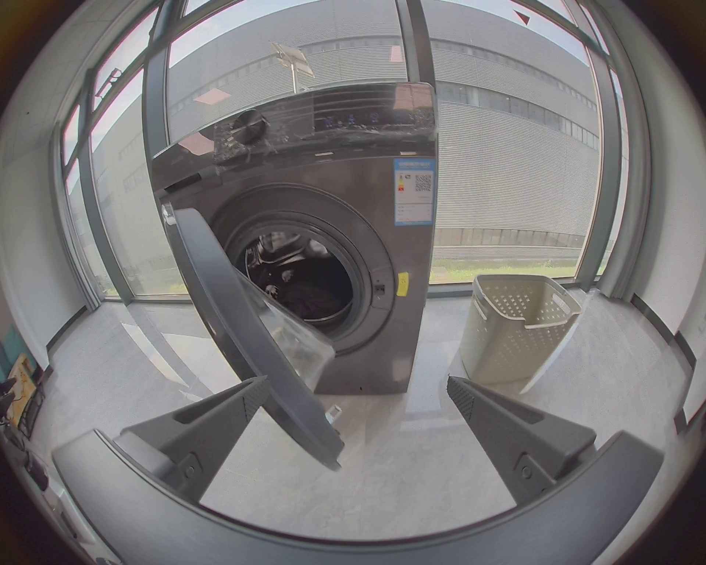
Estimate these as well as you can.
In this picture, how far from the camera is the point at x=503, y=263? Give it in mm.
about 1017 mm
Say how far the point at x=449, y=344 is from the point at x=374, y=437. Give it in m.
about 0.512 m
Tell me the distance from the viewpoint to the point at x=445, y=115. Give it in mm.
about 627 mm
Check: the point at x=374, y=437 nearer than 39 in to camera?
yep
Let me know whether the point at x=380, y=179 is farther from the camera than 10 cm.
yep
